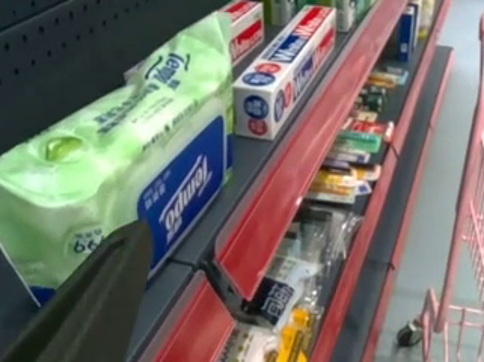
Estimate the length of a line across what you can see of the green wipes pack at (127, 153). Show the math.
Actual size ≈ 8.9 cm
Edges: (95, 103), (183, 238)
Size in pixels = √((183 - 95)² + (238 - 103)²) = 161 px
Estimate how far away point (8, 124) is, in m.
0.47
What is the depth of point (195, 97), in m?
0.28
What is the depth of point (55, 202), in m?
0.21
